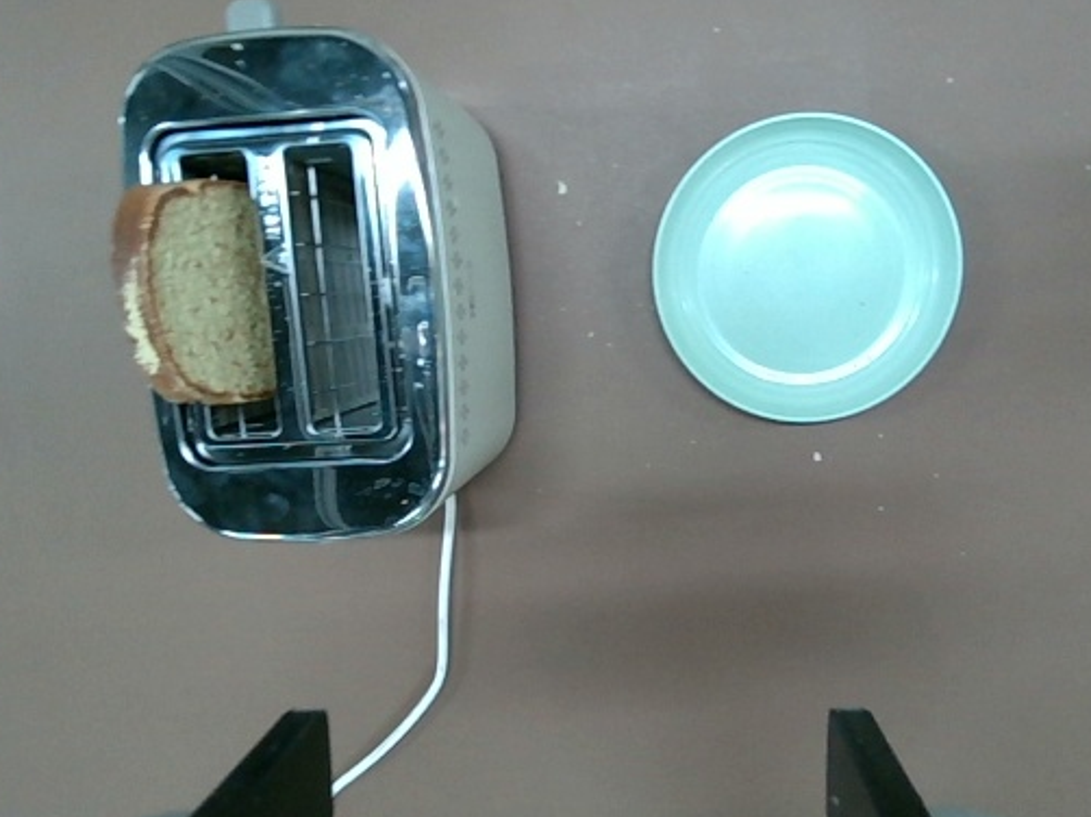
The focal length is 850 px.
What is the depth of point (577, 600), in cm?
61.0
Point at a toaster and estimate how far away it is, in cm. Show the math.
Position in the image: (370, 172)
Edges: (292, 29), (358, 536)
Span in pixels = sqrt((358 - 292)^2 + (536 - 29)^2) = 511 px
Actual span ≈ 24.4 cm
Distance from the camera = focal length * actual span / span in pixels = 850 * 24.4 / 511 = 40.6 cm
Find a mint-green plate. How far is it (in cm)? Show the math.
Position in the image: (809, 237)
Edges: (655, 267), (961, 267)
Span in pixels = 961 - 655 = 306 px
Actual span ≈ 19.8 cm
Distance from the camera = focal length * actual span / span in pixels = 850 * 19.8 / 306 = 55.0 cm
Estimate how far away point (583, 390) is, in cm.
58.9
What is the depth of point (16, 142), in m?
0.587
